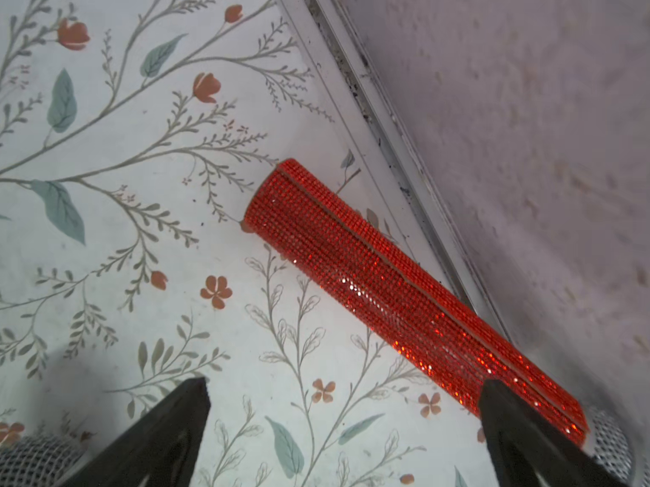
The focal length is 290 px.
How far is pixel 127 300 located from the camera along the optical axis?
0.537ft

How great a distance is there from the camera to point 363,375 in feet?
0.539

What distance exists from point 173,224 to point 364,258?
0.108 meters

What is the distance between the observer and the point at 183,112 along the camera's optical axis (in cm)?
16.1

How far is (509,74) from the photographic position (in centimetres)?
10.7

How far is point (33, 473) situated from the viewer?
0.132 meters

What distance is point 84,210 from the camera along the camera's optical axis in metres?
0.163

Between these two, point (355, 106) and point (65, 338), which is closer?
point (65, 338)

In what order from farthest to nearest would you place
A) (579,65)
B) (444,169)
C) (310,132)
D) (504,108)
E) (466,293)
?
1. (466,293)
2. (444,169)
3. (310,132)
4. (504,108)
5. (579,65)

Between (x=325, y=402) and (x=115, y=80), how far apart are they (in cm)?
20.3

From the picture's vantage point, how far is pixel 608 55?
0.074m

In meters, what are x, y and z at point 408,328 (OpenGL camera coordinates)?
(0.039, -0.037, -0.132)

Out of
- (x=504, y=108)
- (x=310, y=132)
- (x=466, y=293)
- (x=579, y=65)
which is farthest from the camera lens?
(x=466, y=293)

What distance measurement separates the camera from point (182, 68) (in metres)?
0.160

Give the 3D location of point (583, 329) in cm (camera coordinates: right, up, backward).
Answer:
(13.0, -4.0, -13.6)

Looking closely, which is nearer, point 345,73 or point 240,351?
point 240,351

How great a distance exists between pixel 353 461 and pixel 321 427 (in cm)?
2.6

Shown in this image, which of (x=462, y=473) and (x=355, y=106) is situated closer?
(x=462, y=473)

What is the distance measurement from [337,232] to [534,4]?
10.3 centimetres

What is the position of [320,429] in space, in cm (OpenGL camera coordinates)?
(-0.2, -9.8, -16.5)

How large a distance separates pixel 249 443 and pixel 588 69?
0.701 ft

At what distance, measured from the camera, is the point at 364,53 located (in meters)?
0.205

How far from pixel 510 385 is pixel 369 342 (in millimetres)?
71
